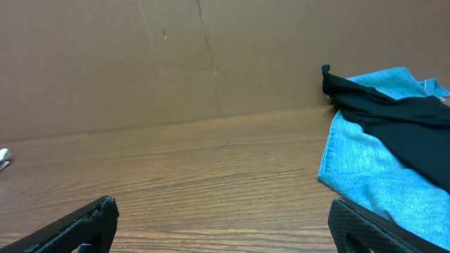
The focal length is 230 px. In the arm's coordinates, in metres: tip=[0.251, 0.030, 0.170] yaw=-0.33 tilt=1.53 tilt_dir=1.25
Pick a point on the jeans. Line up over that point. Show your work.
Jeans: at (358, 165)
Going straight down, the gripper lands: below the image
Gap right in the image ~ 0.184 m
Gap up in the image ~ 0.224 m
Image right, in the arm's axes = (cos(yaw), sin(yaw)) = (cos(-0.33), sin(-0.33)) = (0.946, -0.324)
Image up, in the arm's axes = (-sin(yaw), cos(yaw)) = (0.324, 0.946)
Move = gap right * image right + gap up * image up = 0.184 * (0.946, -0.324) + 0.224 * (0.324, 0.946) = (0.247, 0.152) m
Target = tip + move = (0.251, 0.030) + (0.247, 0.152) = (0.498, 0.182) m
Length of the move = sqrt(0.247**2 + 0.152**2) = 0.290 m
Lined up to begin with (within 0.02 m)? 0.290 >= 0.02, so no
